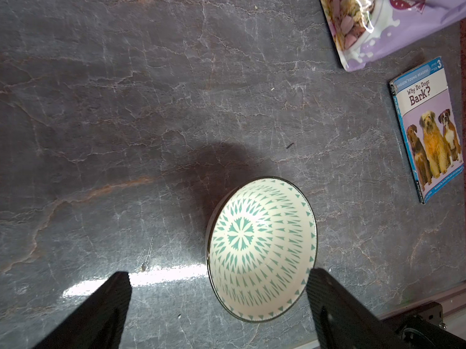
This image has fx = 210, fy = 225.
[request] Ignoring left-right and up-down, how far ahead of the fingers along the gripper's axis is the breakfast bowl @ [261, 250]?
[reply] Roughly 0.104 m.
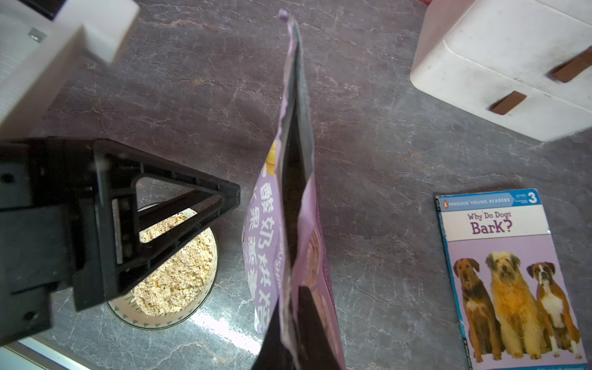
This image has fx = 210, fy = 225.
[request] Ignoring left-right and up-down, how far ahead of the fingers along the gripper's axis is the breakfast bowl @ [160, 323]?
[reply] Roughly 0.062 m.
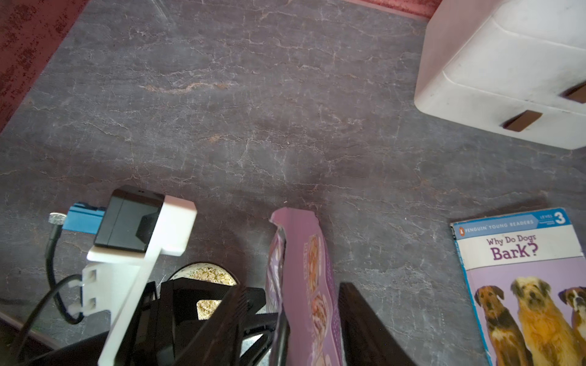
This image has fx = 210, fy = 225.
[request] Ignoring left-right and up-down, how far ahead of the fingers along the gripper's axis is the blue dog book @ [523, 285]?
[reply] Roughly 0.136 m.
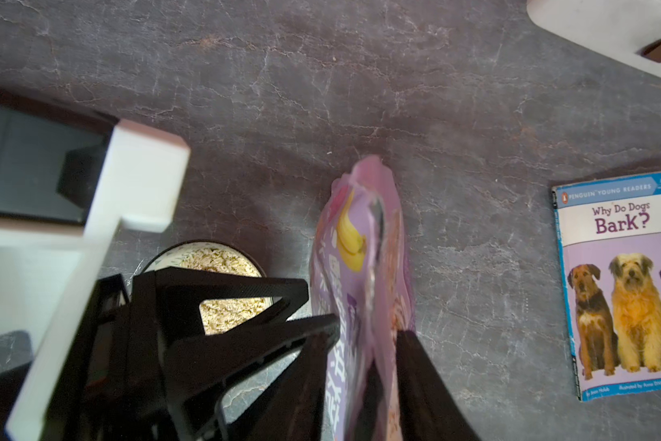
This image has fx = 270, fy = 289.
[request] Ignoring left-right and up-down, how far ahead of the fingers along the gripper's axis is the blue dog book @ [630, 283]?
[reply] Roughly 0.175 m.
